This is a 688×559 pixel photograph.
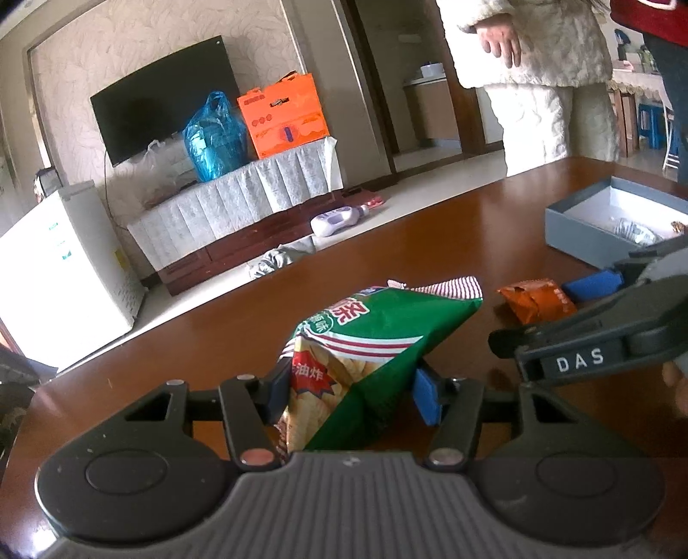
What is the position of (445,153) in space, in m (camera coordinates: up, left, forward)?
(1.268, -0.914, 2.821)

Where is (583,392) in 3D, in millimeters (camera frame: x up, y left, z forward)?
(-67, -145, 152)

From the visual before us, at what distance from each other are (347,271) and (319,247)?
1.30m

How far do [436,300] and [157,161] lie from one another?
1.92 meters

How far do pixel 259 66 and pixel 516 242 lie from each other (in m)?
2.07

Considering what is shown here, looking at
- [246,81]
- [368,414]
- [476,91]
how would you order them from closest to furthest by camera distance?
[368,414], [246,81], [476,91]

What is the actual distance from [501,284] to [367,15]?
3935mm

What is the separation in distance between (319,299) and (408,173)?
2.37 m

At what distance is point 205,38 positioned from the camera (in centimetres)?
143.2

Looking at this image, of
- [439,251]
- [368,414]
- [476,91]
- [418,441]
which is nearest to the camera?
[368,414]

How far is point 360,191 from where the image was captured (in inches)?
83.36

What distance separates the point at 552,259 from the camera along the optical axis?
271mm

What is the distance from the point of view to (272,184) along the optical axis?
5.307 feet

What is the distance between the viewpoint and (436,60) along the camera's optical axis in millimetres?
3157

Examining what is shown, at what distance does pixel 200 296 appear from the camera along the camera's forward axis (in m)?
1.53

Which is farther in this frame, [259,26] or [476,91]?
[476,91]

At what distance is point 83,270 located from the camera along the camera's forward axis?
116.7 cm

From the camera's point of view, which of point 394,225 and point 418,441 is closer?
point 418,441

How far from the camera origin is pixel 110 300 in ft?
4.23

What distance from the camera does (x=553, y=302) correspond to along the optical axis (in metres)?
0.20

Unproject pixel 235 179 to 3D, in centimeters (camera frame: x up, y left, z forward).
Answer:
(54.8, 60.6, 153.4)

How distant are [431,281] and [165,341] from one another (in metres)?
0.32
